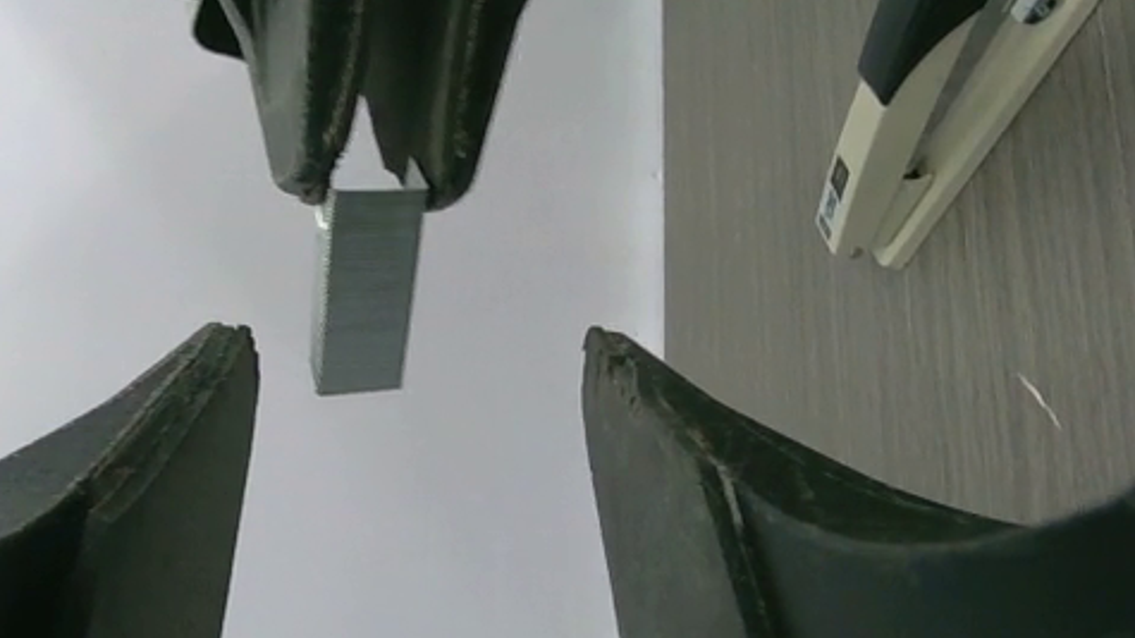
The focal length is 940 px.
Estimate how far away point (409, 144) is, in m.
0.125
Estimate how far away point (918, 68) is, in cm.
34.4
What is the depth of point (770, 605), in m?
0.071
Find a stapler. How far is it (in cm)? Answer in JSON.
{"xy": [971, 29], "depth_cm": 33.5}
